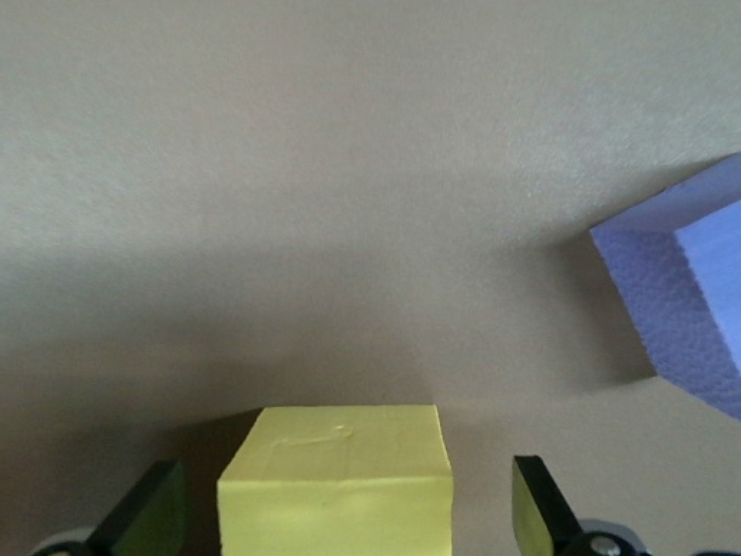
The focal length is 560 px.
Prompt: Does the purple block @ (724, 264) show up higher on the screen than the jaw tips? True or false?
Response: True

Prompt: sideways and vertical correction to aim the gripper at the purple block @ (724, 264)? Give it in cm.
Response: 9.5 cm to the right, 6.3 cm up

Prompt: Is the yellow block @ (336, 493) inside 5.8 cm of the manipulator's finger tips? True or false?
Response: True

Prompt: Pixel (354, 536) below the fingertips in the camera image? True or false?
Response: True

